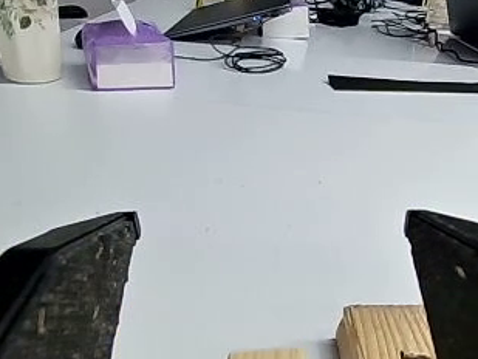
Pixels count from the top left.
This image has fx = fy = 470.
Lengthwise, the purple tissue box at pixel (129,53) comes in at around 103 millimeters.
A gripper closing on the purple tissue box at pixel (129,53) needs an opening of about 72 millimeters.
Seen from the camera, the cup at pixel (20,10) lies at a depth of 525 millimeters.
